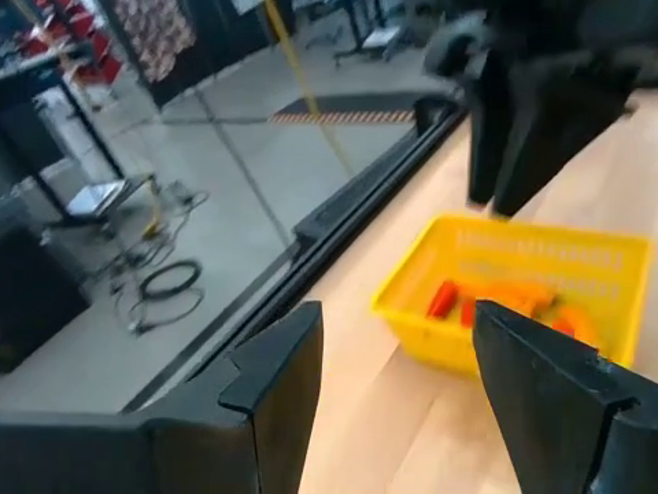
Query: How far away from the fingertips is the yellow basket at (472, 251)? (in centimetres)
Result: 25.4 cm
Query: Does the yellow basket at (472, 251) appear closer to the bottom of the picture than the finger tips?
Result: no
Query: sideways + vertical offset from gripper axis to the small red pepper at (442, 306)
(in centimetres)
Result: 5.2 cm to the right and 9.8 cm down
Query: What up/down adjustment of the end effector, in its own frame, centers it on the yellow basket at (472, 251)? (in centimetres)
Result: 6.5 cm down
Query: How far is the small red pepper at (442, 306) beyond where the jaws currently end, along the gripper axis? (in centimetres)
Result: 20.5 cm
